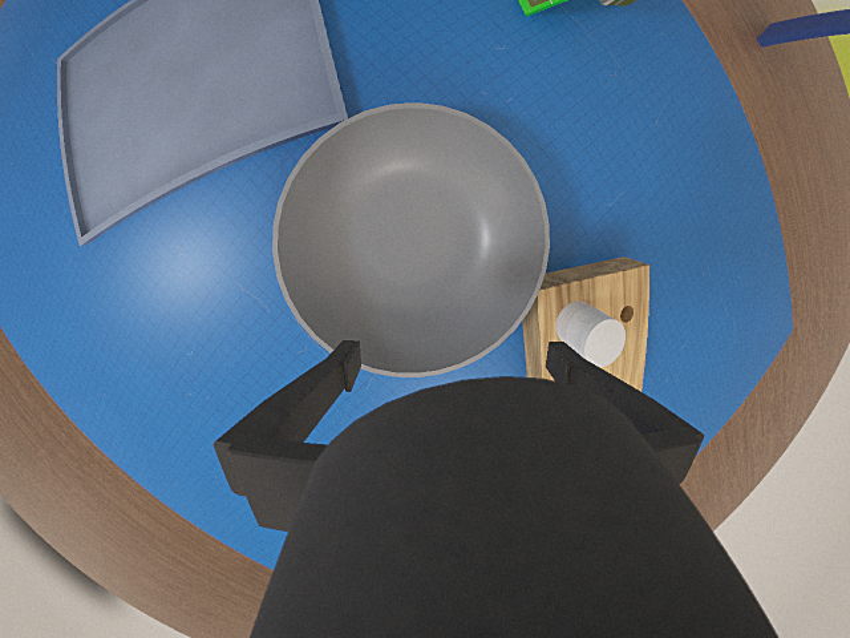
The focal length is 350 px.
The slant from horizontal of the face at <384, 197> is 3°.
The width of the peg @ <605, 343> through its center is 0.031 metres.
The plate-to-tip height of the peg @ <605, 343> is 0.037 metres.
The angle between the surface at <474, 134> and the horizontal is 70°.
